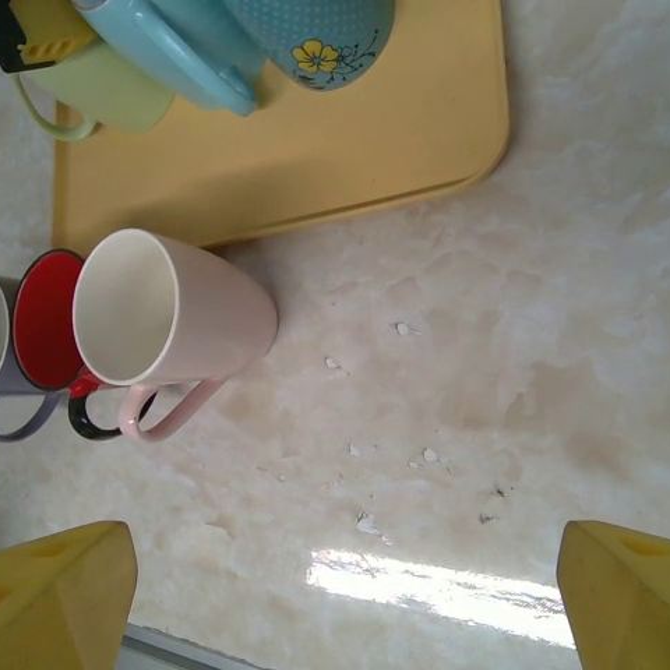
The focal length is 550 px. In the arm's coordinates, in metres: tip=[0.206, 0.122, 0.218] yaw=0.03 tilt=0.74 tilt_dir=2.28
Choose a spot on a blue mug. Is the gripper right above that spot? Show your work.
Blue mug: pixel (323, 42)
Going straight down, the gripper lands at: (551, 447)
Error right in the picture ~ -0.105 m
Error up in the picture ~ 0.224 m
Picture right, in the arm's axes = (cos(yaw), sin(yaw)) = (cos(0.03), sin(0.03)) = (1.000, 0.030)
Picture up, in the arm's axes = (-sin(yaw), cos(yaw)) = (-0.030, 1.000)
Move = error right * picture right + error up * picture up = -0.105 * (1.000, 0.030) + 0.224 * (-0.030, 1.000) = (-0.112, 0.221) m
Goal = tip + move = (0.206, 0.122) + (-0.112, 0.221) = (0.094, 0.343) m
Distance to move = sqrt((-0.112)**2 + 0.221**2) = 0.248 m
Lined up (within 0.02 m)? 0.248 >= 0.02, so no
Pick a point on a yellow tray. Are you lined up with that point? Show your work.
Yellow tray: pixel (416, 131)
Going straight down, the gripper lands at: (551, 447)
Error right in the picture ~ -0.067 m
Error up in the picture ~ 0.178 m
Picture right, in the arm's axes = (cos(yaw), sin(yaw)) = (cos(0.03), sin(0.03)) = (1.000, 0.030)
Picture up, in the arm's axes = (-sin(yaw), cos(yaw)) = (-0.030, 1.000)
Move = error right * picture right + error up * picture up = -0.067 * (1.000, 0.030) + 0.178 * (-0.030, 1.000) = (-0.072, 0.176) m
Goal = tip + move = (0.206, 0.122) + (-0.072, 0.176) = (0.134, 0.298) m
Distance to move = sqrt((-0.072)**2 + 0.176**2) = 0.190 m
Lined up (within 0.02 m)? 0.190 >= 0.02, so no
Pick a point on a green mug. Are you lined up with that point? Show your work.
Green mug: pixel (97, 83)
Going straight down, the gripper lands at: (551, 447)
Error right in the picture ~ -0.276 m
Error up in the picture ~ 0.240 m
Picture right, in the arm's axes = (cos(yaw), sin(yaw)) = (cos(0.03), sin(0.03)) = (1.000, 0.030)
Picture up, in the arm's axes = (-sin(yaw), cos(yaw)) = (-0.030, 1.000)
Move = error right * picture right + error up * picture up = -0.276 * (1.000, 0.030) + 0.240 * (-0.030, 1.000) = (-0.283, 0.232) m
Goal = tip + move = (0.206, 0.122) + (-0.283, 0.232) = (-0.077, 0.354) m
Distance to move = sqrt((-0.283)**2 + 0.232**2) = 0.366 m
Lined up (within 0.02 m)? 0.366 >= 0.02, so no
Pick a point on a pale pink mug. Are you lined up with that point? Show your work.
Pale pink mug: pixel (183, 331)
Going straight down, the gripper lands at: (551, 447)
Error right in the picture ~ -0.154 m
Error up in the picture ~ 0.058 m
Picture right, in the arm's axes = (cos(yaw), sin(yaw)) = (cos(0.03), sin(0.03)) = (1.000, 0.030)
Picture up, in the arm's axes = (-sin(yaw), cos(yaw)) = (-0.030, 1.000)
Move = error right * picture right + error up * picture up = -0.154 * (1.000, 0.030) + 0.058 * (-0.030, 1.000) = (-0.156, 0.053) m
Goal = tip + move = (0.206, 0.122) + (-0.156, 0.053) = (0.050, 0.175) m
Distance to move = sqrt((-0.156)**2 + 0.053**2) = 0.165 m
Lined up (within 0.02 m)? 0.165 >= 0.02, so no
